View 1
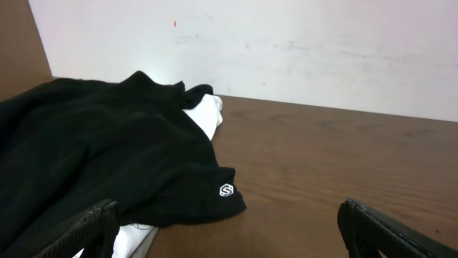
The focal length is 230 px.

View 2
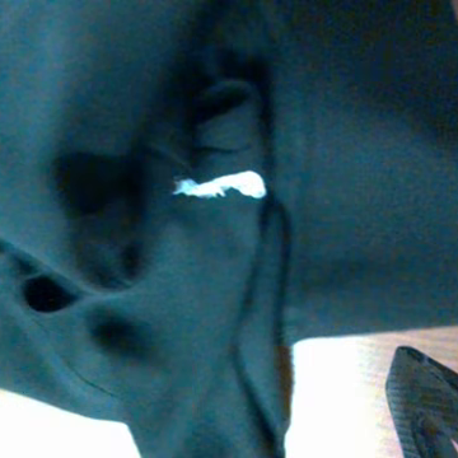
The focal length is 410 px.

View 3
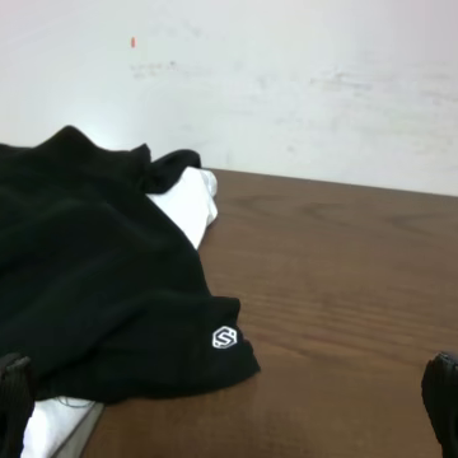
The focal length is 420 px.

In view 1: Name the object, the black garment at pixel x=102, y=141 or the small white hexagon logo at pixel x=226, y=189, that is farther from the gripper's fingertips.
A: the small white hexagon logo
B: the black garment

B

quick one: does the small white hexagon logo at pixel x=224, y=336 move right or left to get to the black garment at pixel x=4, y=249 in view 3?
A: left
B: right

A

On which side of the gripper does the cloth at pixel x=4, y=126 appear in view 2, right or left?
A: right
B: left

B

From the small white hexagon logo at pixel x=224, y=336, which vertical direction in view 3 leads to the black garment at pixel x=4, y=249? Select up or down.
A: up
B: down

A

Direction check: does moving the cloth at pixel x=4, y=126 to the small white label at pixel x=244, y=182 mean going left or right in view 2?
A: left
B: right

B

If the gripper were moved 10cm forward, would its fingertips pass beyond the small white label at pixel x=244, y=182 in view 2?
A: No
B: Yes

B

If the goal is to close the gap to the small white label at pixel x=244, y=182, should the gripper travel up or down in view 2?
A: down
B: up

B

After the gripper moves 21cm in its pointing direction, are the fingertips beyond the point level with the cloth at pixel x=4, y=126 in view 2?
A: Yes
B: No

A

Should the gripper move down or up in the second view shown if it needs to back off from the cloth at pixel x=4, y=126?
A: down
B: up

A

